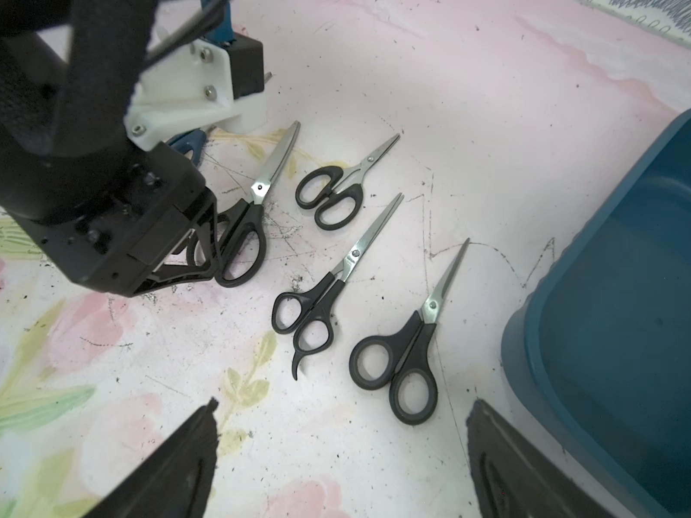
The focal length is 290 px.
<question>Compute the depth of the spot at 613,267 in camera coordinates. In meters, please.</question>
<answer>0.223 meters from the camera.</answer>
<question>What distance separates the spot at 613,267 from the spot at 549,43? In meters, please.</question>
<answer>Somewhere around 0.240 meters.</answer>
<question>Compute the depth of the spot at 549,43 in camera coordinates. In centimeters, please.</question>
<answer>Its depth is about 31.2 centimeters.</answer>
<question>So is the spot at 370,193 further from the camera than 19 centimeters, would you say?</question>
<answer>Yes</answer>
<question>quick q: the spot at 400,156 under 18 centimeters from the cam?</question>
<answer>No</answer>
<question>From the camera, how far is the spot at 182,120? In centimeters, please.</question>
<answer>Around 13.3 centimeters.</answer>
